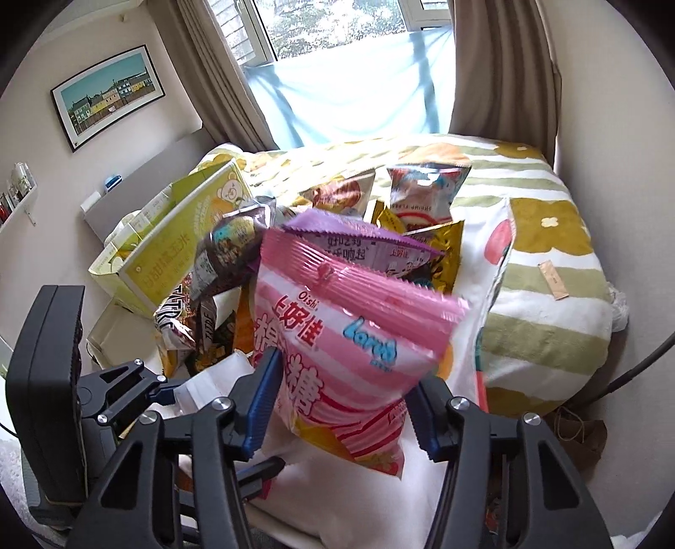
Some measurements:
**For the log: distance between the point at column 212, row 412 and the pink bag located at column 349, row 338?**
57 mm

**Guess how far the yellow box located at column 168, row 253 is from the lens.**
323 mm

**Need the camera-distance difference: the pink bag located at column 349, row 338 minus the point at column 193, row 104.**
-1162 mm

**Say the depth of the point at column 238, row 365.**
180 mm

